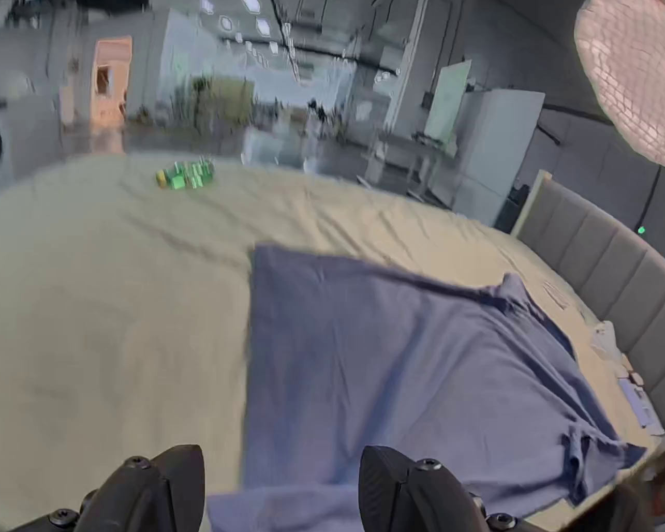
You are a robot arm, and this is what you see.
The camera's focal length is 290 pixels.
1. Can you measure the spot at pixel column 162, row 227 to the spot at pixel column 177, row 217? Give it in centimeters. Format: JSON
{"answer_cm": 5.2}
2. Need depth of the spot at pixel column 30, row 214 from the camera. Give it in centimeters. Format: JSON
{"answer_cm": 38.5}
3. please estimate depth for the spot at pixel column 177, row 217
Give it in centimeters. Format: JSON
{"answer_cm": 48.8}
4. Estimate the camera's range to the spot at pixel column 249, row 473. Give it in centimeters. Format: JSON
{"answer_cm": 16.9}
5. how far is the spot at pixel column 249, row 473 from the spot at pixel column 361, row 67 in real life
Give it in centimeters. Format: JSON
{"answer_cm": 763.0}
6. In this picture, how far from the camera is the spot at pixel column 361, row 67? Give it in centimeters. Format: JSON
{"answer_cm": 601.5}
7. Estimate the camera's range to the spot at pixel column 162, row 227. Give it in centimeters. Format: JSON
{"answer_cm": 44.2}
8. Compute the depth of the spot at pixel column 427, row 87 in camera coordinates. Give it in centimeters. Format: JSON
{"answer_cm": 517.9}
